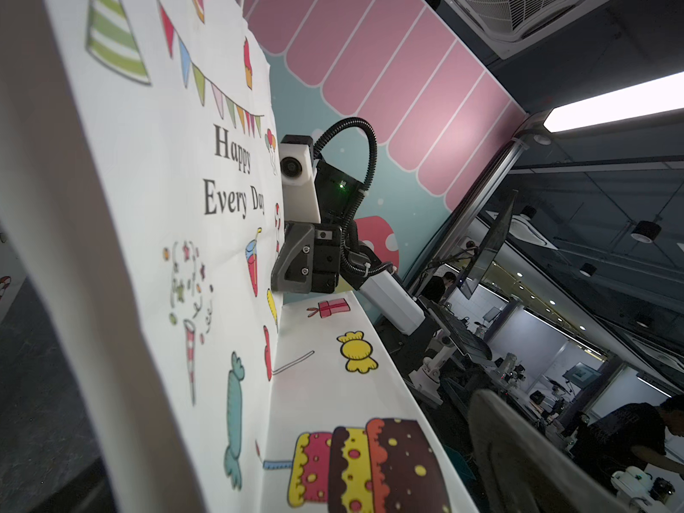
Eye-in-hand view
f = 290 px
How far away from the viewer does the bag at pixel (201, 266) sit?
8.4 centimetres
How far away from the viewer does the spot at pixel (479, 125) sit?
76.2 centimetres
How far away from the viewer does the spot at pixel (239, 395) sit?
10.1 centimetres
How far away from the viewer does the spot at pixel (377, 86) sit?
69.7 centimetres
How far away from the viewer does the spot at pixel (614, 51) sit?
256.0 centimetres
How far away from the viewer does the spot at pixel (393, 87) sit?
70.4 centimetres
